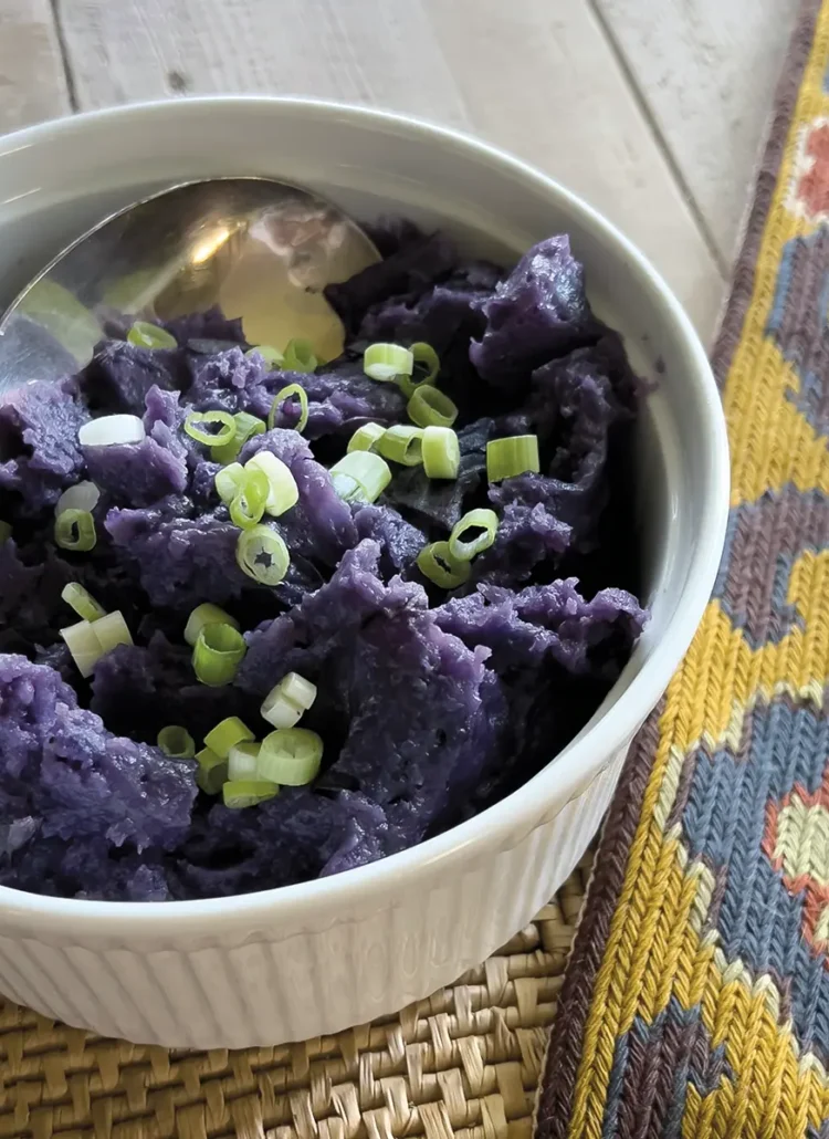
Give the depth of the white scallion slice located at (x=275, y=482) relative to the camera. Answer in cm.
Roughly 26.4 centimetres.
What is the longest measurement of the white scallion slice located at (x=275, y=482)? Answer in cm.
Maybe 1.0 centimetres.
